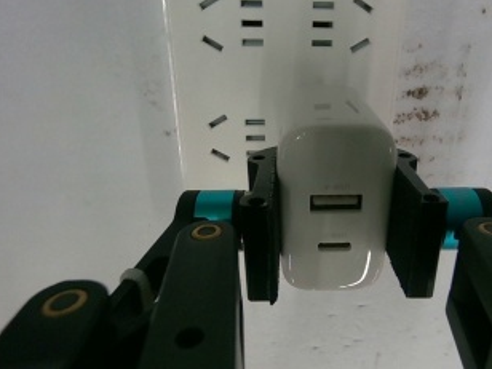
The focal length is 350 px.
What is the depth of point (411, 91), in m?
0.166
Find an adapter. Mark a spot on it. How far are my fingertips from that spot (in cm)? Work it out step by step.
Where the fingertips would meet: pixel (322, 197), depth ≈ 11.2 cm
Adapter: pixel (336, 150), depth ≈ 8.9 cm
Forward = object depth - fingertip depth = 8.9 - 11.2 = -2.3 cm
Right of the fingertips ≈ 0.2 cm
Down from the fingertips ≈ -1.3 cm
Total distance = sqrt(forward^2 + right^2 + down^2) = sqrt((-2.3)^2 + 0.2^2 + (-1.3)^2) = 2.6 cm
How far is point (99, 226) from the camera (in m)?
0.178
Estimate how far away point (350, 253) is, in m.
0.100
